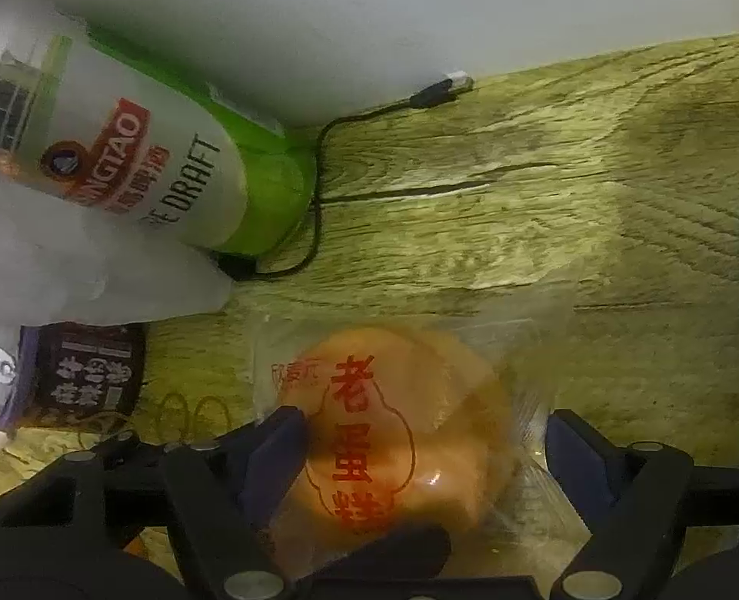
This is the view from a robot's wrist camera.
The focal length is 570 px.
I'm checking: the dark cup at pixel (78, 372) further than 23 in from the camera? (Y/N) N.
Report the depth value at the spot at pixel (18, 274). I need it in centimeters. 20.7 cm.
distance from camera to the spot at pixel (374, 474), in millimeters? 129 mm.
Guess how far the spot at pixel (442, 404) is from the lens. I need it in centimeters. 12.9 cm.
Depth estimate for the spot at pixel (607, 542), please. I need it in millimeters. 63 mm.
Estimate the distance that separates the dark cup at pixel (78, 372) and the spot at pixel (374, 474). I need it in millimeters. 220 mm.
